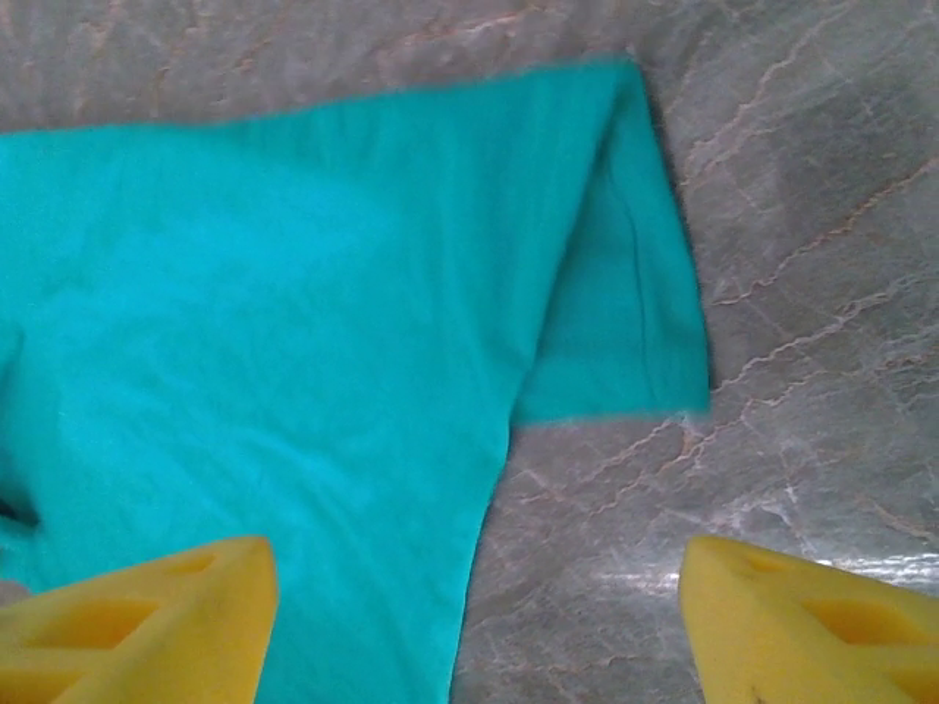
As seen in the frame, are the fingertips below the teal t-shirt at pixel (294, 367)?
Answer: Yes.
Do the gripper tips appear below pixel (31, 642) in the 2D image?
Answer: No.
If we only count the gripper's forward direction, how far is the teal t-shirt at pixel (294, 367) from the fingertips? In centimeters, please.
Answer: Still 13.4 centimeters.
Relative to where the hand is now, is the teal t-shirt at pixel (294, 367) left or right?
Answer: Confirmed: left.
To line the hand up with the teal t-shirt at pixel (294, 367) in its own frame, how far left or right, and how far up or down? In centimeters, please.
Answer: It's 7.3 centimeters left and 3.5 centimeters down in the gripper's frame.
